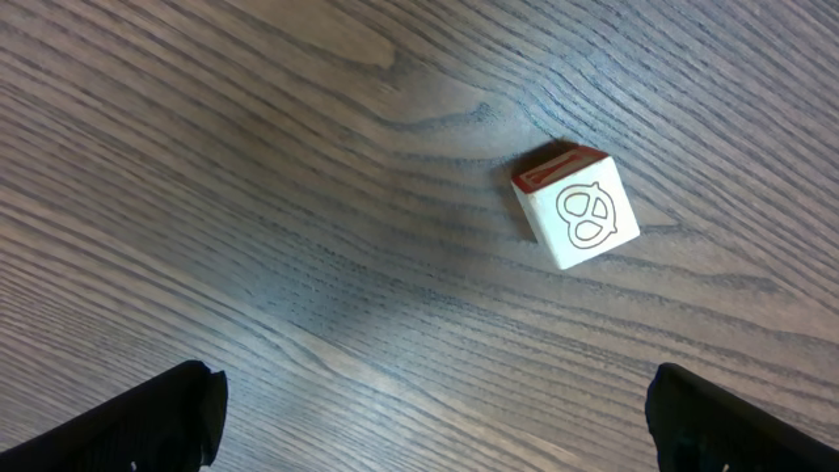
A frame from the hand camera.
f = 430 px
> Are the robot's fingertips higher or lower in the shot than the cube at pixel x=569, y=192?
lower
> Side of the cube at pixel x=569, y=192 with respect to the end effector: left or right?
right
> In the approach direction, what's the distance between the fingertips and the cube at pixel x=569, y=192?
60 mm
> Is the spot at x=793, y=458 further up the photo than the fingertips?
no
